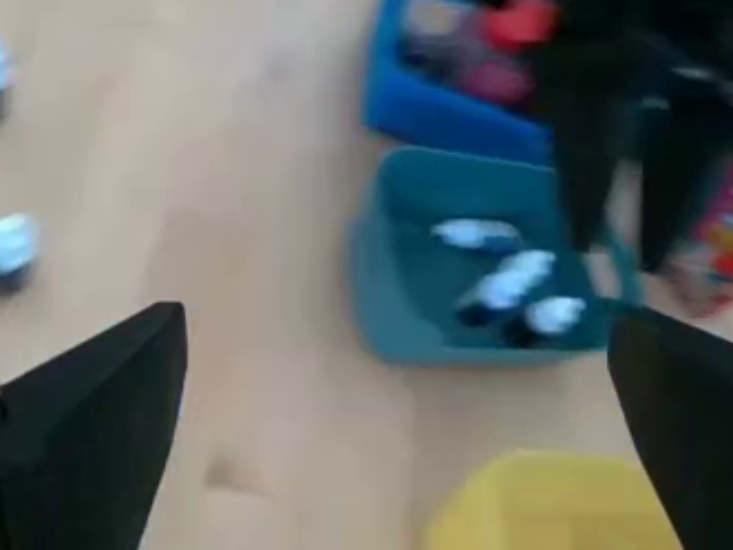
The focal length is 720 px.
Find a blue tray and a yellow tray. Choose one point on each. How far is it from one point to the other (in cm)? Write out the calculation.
Blue tray: at (438, 184), depth ~ 39.3 cm
Yellow tray: at (550, 542), depth ~ 35.0 cm
Offset in the image plane ~ 18.4 cm
Depth offset = 39.3 - 35.0 = 4.3 cm
Total distance = sqrt(offset in the image plane**2 + depth offset**2) = sqrt(18.4**2 + 4.3**2) = 18.9 cm
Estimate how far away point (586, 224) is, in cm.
26.0
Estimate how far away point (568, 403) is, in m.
0.402
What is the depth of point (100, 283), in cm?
32.7
